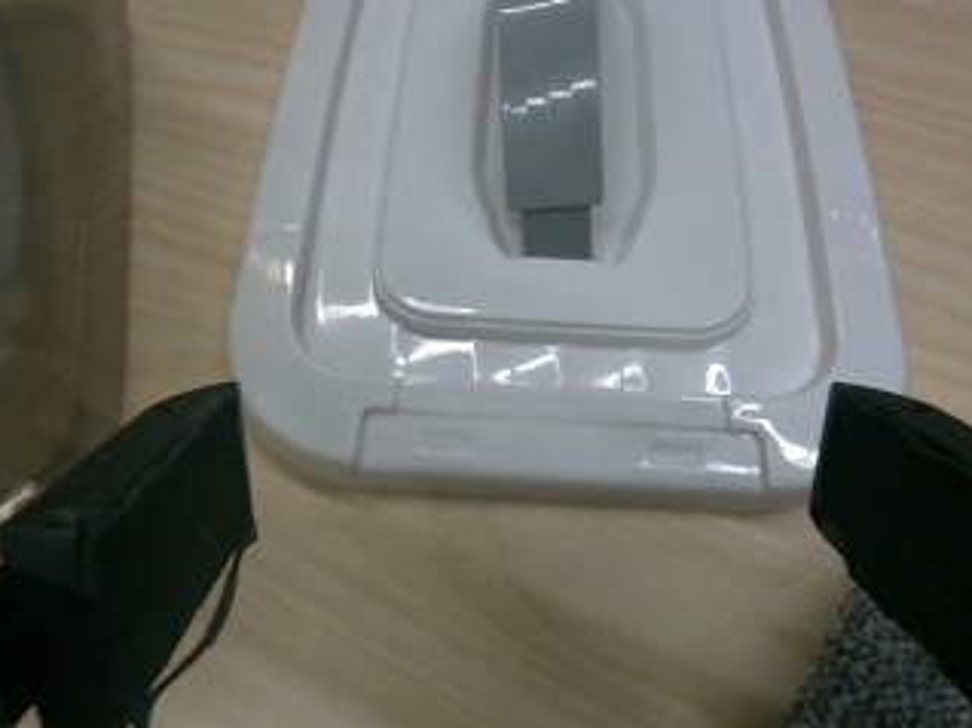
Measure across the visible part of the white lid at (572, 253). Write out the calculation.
Real size: about 17.0 cm
Endpoints: (246, 253), (881, 253)
Apparent size = 881 - 246 = 635 px
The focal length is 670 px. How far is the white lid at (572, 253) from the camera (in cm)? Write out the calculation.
Distance from the camera = focal length * real size / apparent size = 670 * 17.0 / 635 = 17.9 cm
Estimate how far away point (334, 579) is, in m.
0.152
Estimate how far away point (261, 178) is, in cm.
18.7
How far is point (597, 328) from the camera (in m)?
0.169
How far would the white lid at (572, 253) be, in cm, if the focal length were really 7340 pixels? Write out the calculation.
Distance from the camera = focal length * real size / apparent size = 7340 * 17.0 / 635 = 196.5 cm
